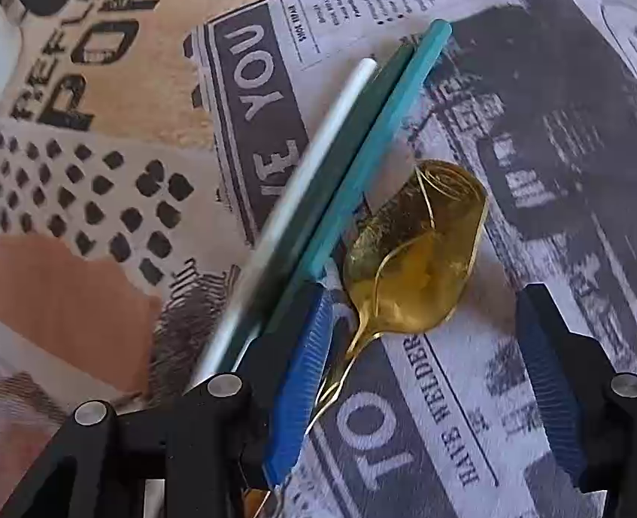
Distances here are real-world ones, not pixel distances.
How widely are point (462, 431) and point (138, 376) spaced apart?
3.93 inches

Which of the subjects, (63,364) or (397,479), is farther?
(63,364)

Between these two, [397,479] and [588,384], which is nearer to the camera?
[588,384]

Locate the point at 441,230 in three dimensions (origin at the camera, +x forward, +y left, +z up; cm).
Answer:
(11.7, -3.2, 0.7)

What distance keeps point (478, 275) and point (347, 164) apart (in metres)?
0.050

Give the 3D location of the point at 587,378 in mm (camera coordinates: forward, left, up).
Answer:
(75, -49, -24)

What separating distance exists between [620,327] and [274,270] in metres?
0.101

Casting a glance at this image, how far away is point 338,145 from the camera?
0.139 m

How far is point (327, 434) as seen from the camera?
123 millimetres

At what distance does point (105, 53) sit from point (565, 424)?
21.9 cm

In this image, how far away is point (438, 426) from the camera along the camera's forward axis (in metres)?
0.117

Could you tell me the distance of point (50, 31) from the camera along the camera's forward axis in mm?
204

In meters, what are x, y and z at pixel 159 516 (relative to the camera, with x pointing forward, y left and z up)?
(0.125, 0.054, -0.081)

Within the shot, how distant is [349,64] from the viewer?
0.493ft

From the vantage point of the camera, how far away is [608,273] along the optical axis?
11.4 centimetres

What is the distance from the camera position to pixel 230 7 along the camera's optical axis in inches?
6.81

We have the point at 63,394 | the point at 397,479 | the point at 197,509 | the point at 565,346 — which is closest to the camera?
the point at 197,509

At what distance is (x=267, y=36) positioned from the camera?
0.162 meters

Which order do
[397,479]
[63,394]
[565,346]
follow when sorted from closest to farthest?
1. [565,346]
2. [397,479]
3. [63,394]

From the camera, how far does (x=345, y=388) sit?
12.5cm

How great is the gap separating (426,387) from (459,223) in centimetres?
4.5

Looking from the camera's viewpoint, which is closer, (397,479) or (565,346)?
(565,346)

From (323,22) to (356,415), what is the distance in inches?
5.34
